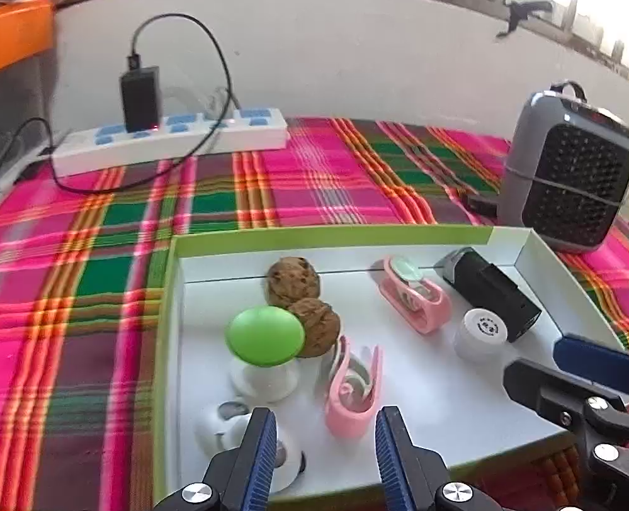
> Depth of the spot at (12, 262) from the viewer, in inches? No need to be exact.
It's roughly 9 inches from the lens.
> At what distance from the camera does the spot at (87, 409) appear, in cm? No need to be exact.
About 15 centimeters from the camera.
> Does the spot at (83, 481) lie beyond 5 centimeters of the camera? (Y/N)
Y
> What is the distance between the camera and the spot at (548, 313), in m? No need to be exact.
Roughly 0.23 meters from the viewpoint.
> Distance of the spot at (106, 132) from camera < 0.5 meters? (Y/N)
Y
